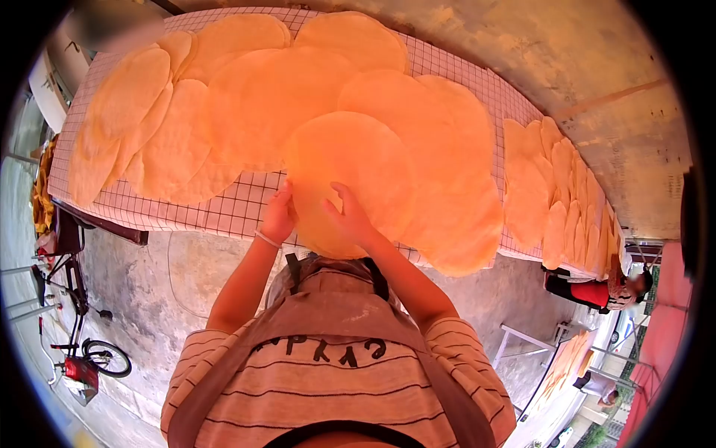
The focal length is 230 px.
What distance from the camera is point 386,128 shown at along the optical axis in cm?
57.3

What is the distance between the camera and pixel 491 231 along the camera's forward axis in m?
0.67

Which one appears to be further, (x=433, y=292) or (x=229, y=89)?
(x=229, y=89)

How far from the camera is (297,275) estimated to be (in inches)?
19.47

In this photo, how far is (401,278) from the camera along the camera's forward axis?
391 mm

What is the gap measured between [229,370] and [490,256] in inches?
31.08

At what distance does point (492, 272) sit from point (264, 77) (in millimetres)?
1983

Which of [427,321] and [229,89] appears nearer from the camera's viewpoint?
[427,321]

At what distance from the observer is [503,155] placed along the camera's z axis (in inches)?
27.43

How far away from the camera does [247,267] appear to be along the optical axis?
1.224ft

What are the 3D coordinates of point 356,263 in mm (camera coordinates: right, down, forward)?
(18, 94, 575)

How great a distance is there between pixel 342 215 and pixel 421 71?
615mm

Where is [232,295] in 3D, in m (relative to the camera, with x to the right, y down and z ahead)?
(-0.200, 0.118, 0.344)

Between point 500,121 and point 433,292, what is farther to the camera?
point 500,121

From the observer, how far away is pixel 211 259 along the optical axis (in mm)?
1192

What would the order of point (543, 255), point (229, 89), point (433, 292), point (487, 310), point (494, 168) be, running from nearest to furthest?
point (433, 292)
point (229, 89)
point (494, 168)
point (543, 255)
point (487, 310)

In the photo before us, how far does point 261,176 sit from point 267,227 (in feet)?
0.58

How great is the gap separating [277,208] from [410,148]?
0.39 metres

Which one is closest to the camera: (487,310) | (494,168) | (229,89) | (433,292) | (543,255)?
(433,292)

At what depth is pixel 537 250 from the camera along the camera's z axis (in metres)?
0.81

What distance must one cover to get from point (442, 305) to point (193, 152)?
68.1 centimetres

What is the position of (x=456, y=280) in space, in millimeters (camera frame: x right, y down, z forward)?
(778, 398, 1513)

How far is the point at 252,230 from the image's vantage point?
0.53m
